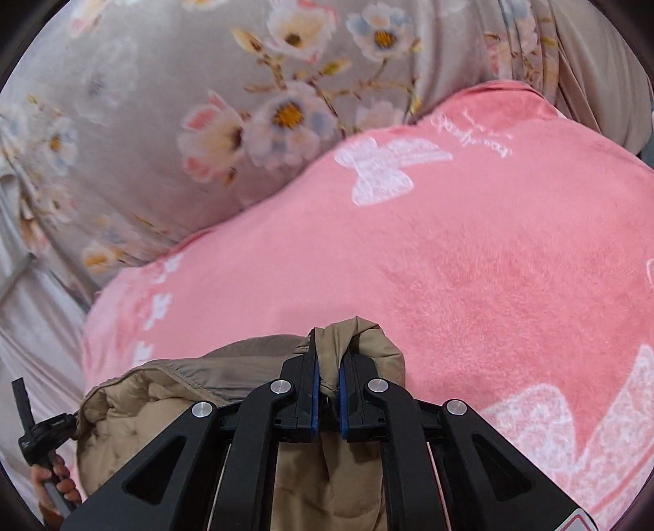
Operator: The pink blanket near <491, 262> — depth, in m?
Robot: 0.217 m
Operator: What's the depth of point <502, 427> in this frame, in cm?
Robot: 11.8 cm
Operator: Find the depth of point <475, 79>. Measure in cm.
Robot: 42.8 cm
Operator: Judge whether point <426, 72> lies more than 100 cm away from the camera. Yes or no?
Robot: no
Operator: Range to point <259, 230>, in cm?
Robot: 48.8 cm
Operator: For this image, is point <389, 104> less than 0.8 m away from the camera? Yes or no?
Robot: yes
